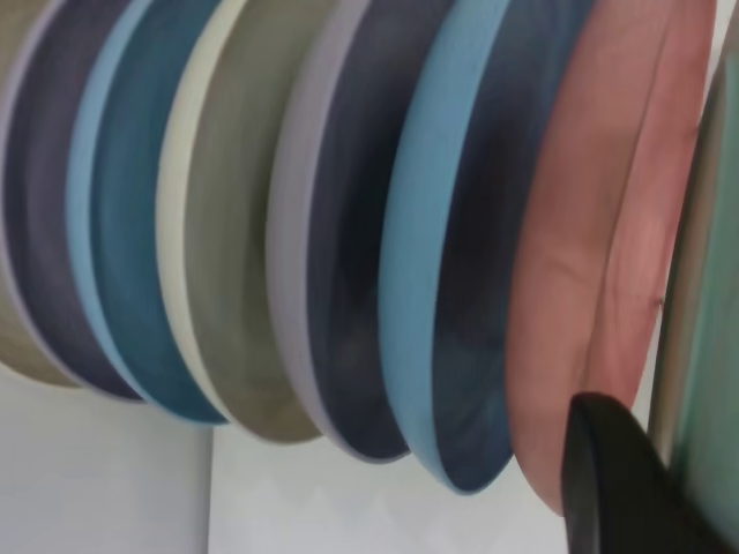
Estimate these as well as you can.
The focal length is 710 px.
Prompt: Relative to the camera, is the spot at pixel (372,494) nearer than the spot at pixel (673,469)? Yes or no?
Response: no

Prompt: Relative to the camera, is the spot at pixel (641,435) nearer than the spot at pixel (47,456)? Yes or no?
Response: yes

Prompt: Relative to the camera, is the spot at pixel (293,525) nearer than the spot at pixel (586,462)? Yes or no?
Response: no

